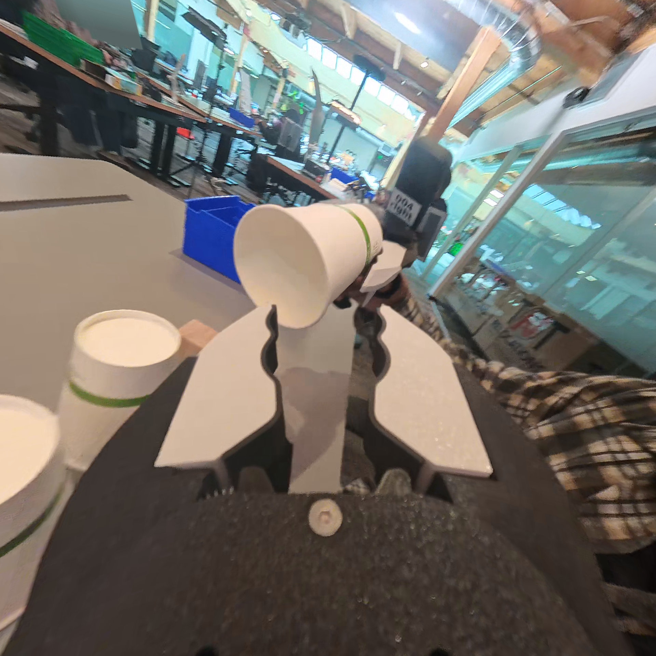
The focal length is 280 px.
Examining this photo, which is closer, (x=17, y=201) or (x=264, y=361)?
(x=264, y=361)

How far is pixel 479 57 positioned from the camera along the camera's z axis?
2954 millimetres

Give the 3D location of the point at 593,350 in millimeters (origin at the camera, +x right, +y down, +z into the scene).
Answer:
(1874, 158, 1944)

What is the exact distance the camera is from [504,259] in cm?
328.6

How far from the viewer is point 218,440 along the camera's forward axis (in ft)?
0.215

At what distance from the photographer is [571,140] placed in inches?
125.53

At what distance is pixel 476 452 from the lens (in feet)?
0.212

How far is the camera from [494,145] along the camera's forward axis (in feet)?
15.585

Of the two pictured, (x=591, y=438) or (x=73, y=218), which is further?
(x=73, y=218)

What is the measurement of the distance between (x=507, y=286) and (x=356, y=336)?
2.187 metres

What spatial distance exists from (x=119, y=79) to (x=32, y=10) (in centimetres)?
136.9

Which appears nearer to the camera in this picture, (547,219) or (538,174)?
(547,219)

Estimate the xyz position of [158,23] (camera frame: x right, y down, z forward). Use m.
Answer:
(-3.006, -5.392, 4.867)

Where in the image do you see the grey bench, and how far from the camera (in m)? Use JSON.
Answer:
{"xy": [89, 248], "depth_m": 0.421}

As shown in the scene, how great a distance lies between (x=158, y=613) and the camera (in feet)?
0.127

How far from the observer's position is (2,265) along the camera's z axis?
1.073 feet

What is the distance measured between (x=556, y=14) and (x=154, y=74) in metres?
4.737

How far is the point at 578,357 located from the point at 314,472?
8.253 ft
